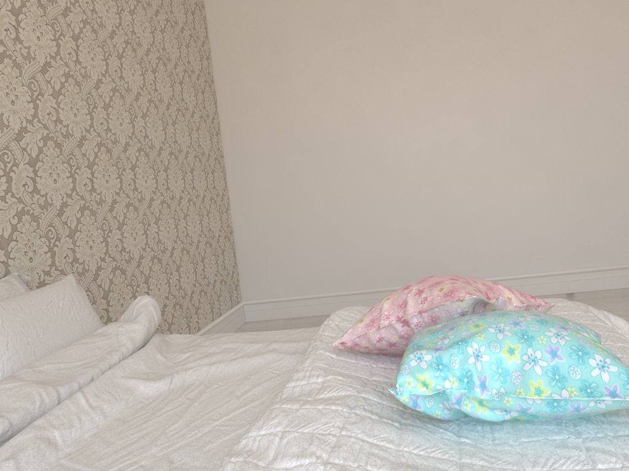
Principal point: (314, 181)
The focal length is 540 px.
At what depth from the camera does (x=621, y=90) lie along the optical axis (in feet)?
11.9

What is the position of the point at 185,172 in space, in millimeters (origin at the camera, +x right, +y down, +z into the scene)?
(-810, -53, 3396)

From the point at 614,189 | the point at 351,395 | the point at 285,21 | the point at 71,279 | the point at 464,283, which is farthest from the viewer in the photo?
the point at 285,21

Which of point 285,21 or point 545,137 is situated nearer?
point 545,137

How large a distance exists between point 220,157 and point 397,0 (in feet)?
5.69

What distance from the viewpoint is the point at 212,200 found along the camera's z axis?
3796 millimetres

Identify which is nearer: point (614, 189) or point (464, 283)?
point (464, 283)

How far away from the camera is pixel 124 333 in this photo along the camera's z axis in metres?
1.51

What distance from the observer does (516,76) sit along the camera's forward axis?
12.3 ft

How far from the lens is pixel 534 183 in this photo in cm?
374

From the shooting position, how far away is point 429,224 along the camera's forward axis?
3864 millimetres

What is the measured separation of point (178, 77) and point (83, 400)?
8.71ft

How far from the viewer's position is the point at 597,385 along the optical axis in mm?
745

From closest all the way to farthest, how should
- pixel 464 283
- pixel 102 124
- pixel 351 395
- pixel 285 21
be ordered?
pixel 351 395 → pixel 464 283 → pixel 102 124 → pixel 285 21

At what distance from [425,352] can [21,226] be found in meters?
1.64

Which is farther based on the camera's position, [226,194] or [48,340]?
[226,194]

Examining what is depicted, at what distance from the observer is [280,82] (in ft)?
13.3

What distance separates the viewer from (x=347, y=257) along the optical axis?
3.97m

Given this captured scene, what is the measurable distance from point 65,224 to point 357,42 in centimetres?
252

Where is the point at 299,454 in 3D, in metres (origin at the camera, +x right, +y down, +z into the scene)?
(-0.02, 0.35, 0.70)

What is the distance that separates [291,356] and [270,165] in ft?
9.21

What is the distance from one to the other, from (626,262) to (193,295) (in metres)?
2.84

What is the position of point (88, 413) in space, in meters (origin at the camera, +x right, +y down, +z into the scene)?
(-0.45, 0.47, 1.08)
